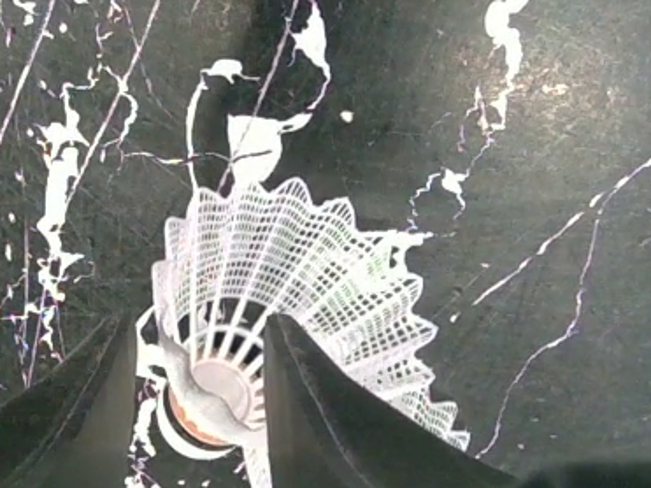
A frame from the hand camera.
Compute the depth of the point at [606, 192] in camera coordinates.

The point at [606, 192] sits about 17.5 centimeters away.

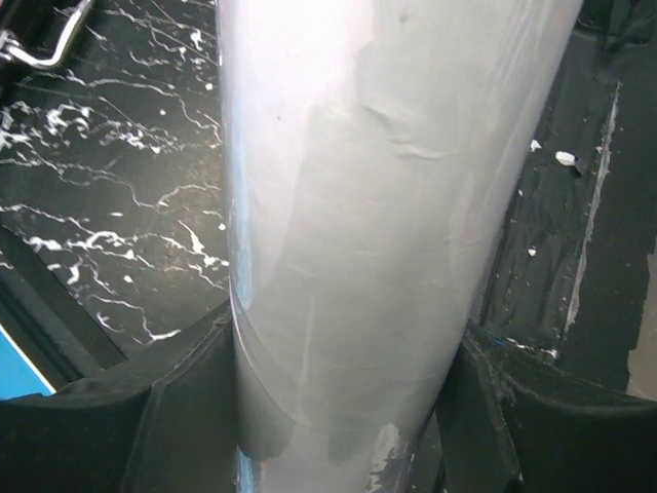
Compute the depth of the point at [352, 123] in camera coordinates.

The point at [352, 123] sits about 6.5 centimeters away.

